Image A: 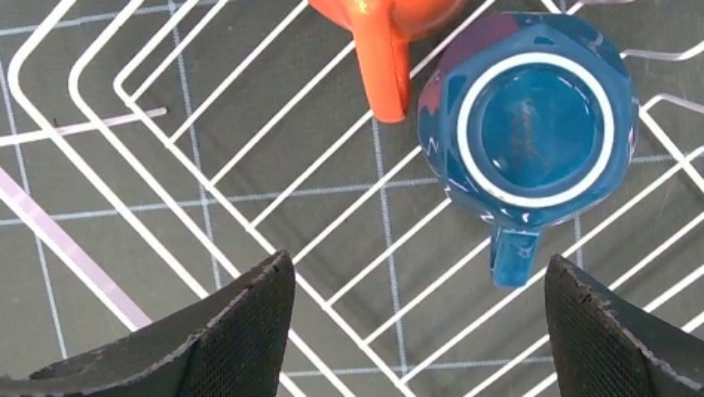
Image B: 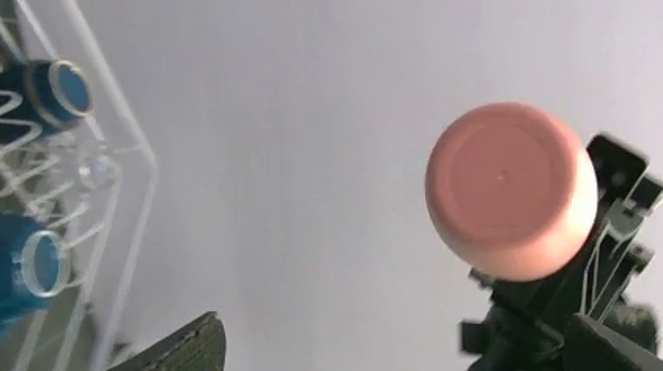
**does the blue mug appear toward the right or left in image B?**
Left

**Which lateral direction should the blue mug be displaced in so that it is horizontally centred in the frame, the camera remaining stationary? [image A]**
Left

